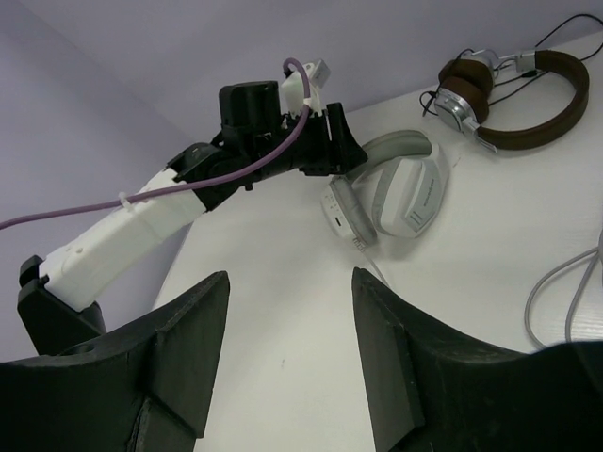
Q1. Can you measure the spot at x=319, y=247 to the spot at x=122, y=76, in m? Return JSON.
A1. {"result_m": 0.666}

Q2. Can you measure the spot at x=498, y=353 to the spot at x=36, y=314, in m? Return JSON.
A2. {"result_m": 0.433}

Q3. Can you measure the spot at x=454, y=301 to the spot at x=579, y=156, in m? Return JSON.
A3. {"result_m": 0.225}

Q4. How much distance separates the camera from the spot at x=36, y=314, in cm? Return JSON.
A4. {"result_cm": 36.9}

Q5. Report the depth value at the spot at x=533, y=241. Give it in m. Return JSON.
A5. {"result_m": 0.415}

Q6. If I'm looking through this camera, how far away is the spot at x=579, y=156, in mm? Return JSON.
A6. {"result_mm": 431}

